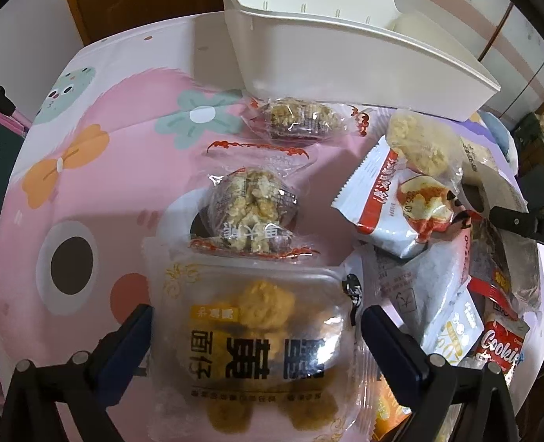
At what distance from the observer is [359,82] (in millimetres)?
168

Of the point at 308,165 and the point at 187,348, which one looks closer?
the point at 187,348

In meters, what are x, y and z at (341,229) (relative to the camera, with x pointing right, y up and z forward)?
(0.044, -0.005, 0.148)

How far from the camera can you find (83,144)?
15.6cm

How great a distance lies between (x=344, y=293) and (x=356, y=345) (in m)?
0.024

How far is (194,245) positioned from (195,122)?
0.108 m

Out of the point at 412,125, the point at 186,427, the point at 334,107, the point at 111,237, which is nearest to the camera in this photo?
the point at 186,427

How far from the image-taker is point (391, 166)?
0.124 metres

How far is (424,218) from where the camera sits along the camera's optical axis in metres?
0.095

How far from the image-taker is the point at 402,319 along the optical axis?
0.087 metres

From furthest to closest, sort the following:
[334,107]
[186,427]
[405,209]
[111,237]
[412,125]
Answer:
[334,107] > [412,125] > [111,237] > [405,209] > [186,427]

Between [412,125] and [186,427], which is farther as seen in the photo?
[412,125]

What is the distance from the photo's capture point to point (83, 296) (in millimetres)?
113

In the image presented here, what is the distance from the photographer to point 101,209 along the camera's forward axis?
136 mm

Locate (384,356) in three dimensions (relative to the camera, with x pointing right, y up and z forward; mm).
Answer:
(44, -51, 75)

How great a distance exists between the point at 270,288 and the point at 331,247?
0.063 m

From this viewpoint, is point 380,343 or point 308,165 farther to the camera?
point 308,165

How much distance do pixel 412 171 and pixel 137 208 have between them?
0.552 ft

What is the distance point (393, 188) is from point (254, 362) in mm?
102

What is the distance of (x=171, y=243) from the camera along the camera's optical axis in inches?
5.04

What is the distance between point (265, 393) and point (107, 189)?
16.0cm

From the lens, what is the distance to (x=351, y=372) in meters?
0.081

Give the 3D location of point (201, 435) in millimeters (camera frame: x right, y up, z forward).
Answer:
(-27, -85, 64)
